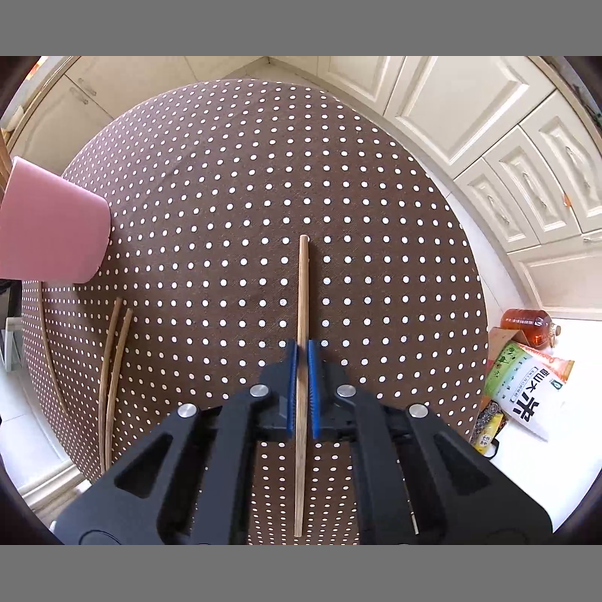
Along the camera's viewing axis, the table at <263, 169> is 0.15 metres out.
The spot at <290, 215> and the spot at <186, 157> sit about 0.11 metres from each other.
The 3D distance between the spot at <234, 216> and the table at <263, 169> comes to 0.04 metres.
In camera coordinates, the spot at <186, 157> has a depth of 0.15 metres.
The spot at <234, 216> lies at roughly 0.15 metres from the camera.
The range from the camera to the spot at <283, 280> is 0.15 metres.
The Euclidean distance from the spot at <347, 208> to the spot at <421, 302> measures 0.08 metres.
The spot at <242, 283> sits 0.15 metres from the camera.
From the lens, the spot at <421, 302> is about 0.15 metres away.
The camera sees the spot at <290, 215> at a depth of 0.15 metres.
